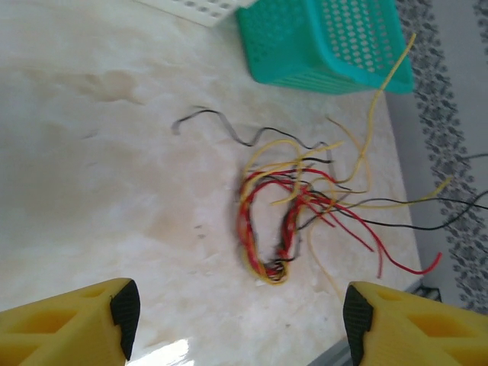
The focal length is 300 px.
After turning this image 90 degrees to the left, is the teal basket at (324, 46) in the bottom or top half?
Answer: top
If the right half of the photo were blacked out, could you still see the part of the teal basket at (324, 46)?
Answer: no
